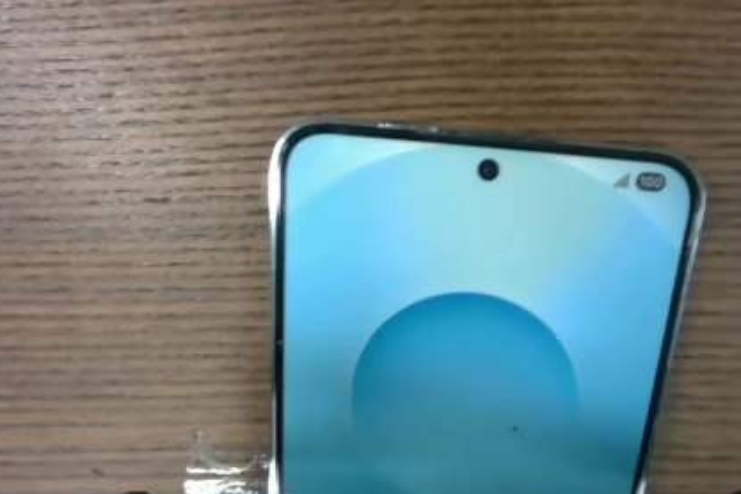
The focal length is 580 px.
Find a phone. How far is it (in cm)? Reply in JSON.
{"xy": [484, 254], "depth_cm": 10.2}
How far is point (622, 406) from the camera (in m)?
0.111
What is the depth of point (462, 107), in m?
0.102
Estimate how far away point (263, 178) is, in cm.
10.6
